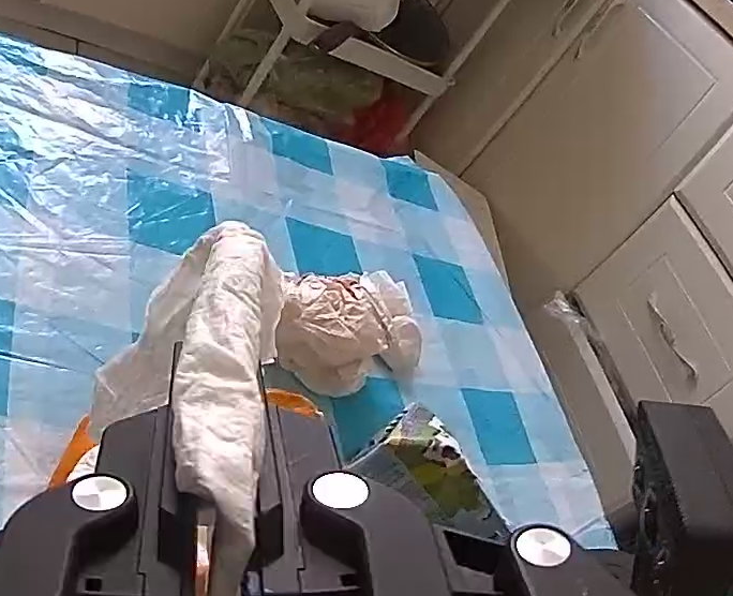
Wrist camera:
> is point column 25, row 249 behind point column 722, row 193 depth-wise
1) Yes
2) No
2)
> Which lies at a shorter distance from the camera: point column 232, row 538 or point column 131, row 99?
1) point column 232, row 538
2) point column 131, row 99
1)
> Tell me which of point column 595, row 113 and point column 661, row 548 is more distant from the lens.
1) point column 595, row 113
2) point column 661, row 548
1)
> Measure point column 25, row 249 to point column 232, row 538, straight line.
1) 45.5 centimetres
2) 12.7 centimetres
3) 24.0 centimetres
4) 86.1 centimetres
3)
> So how far away from us is point column 661, row 526 in this picture?
1) 27.8 centimetres
2) 17.1 centimetres
2)
> dist point column 661, row 548 to point column 595, row 113?
1) 578.0 centimetres
2) 94.5 centimetres
3) 172.9 centimetres
4) 316.1 centimetres
2)
